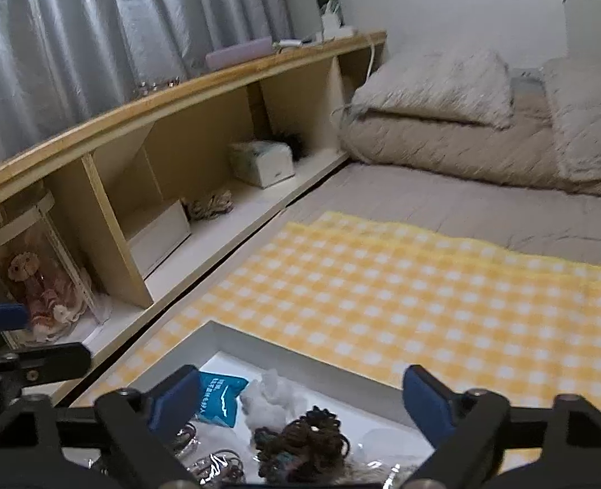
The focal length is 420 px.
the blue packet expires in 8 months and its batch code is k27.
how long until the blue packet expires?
the blue packet expires in 8 months.
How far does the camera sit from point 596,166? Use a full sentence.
Seen from the camera, point 596,166 lies at a depth of 658 mm.
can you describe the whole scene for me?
a bed with fluffy pillows and a yellow and white checked cloth sits beside a long wooden shelf unit, with a grey curtain behind it. the shelf holds a few boxes and a doll in a clear case. in front, an open white box holds a blue packet, a white fluffy wad, something brown and bunched up, and other small things.
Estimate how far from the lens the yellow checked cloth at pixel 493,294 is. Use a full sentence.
The distance from the camera to the yellow checked cloth at pixel 493,294 is 515 mm.
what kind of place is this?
it looks like a bedroom, with a bed next to a wooden shelf.
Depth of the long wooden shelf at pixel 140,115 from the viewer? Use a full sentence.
Relative to the camera, the long wooden shelf at pixel 140,115 sits at a depth of 524 mm.
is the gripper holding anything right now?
no, nothing
